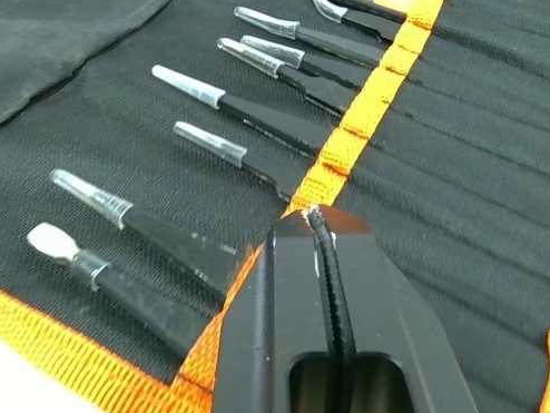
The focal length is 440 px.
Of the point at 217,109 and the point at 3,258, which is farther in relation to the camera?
the point at 217,109

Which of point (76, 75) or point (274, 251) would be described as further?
point (76, 75)

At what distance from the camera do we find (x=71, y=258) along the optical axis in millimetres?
112

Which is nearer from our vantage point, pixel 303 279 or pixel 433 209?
pixel 303 279

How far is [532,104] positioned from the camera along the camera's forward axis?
0.148 meters

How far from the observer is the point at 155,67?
6.16 inches

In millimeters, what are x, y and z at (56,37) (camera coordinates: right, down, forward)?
(-80, -62, 155)

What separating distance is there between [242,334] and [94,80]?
0.409 ft

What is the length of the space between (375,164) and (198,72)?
2.87 inches

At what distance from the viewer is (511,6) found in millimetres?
171

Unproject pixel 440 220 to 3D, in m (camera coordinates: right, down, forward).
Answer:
(0.046, 0.004, 0.121)

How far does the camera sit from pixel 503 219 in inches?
4.85

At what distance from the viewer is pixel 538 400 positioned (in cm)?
9.7

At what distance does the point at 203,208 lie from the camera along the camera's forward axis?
0.413 ft

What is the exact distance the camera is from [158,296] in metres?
0.108

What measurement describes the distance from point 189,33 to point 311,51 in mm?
48

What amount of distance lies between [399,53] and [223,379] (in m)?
0.141

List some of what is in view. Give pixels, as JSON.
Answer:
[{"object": "orange band", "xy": [367, 110]}]
